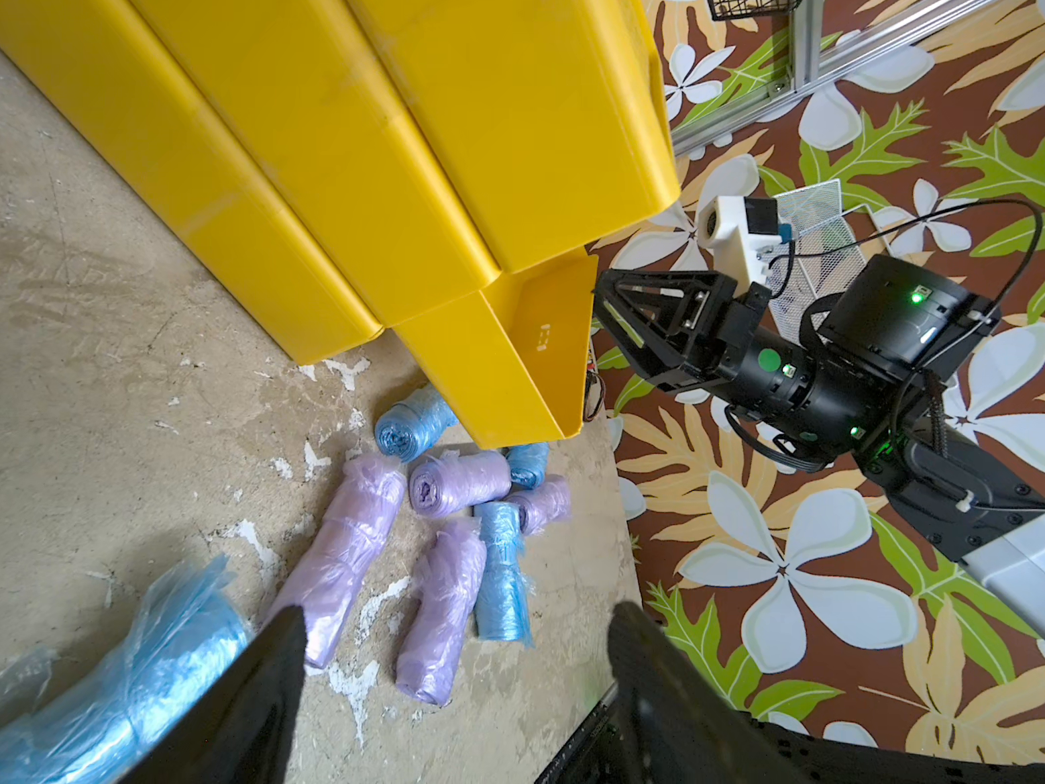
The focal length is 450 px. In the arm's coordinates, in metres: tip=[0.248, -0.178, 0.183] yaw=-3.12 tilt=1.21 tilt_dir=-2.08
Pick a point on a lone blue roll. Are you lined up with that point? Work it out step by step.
Lone blue roll: at (105, 698)
Where the gripper would land if lowered straight down: (164, 625)
Gap right in the image ≈ -0.012 m
Gap up in the image ≈ -0.021 m
Image right, in the arm's axes = (cos(yaw), sin(yaw)) = (cos(-3.12), sin(-3.12)) = (-1.000, -0.022)
Image up, in the arm's axes = (-sin(yaw), cos(yaw)) = (0.022, -1.000)
Move = gap right * image right + gap up * image up = -0.012 * (-1.000, -0.022) + (-0.021) * (0.022, -1.000) = (0.012, 0.021) m
Target = tip + move = (0.248, -0.178) + (0.012, 0.021) = (0.260, -0.157) m
Distance to move = sqrt(0.012^2 + 0.021^2) = 0.024 m
Lined up (within 0.02 m)? 0.024 >= 0.02, so no
